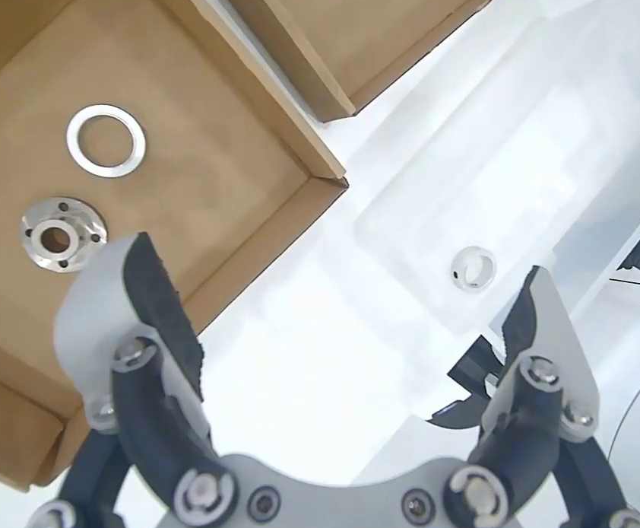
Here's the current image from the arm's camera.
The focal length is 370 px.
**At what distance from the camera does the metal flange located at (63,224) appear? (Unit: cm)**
25.7

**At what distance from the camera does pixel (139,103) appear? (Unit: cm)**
26.4

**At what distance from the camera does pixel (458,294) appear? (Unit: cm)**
39.7

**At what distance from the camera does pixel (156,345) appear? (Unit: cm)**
8.0

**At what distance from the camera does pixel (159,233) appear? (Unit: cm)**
29.4

